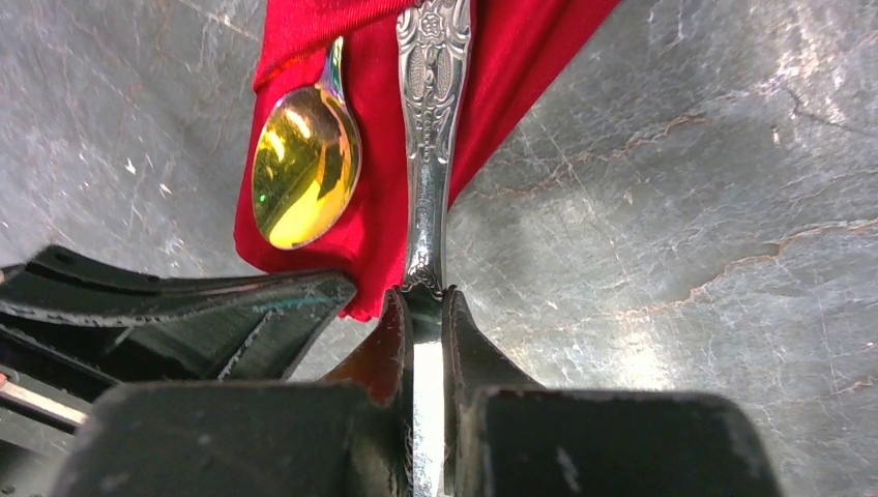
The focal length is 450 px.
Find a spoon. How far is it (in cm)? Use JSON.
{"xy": [305, 157], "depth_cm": 15.5}
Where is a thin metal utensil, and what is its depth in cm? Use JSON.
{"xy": [434, 33], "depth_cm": 11.0}
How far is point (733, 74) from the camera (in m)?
0.11
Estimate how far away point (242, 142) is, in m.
0.20
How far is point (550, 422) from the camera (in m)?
0.03
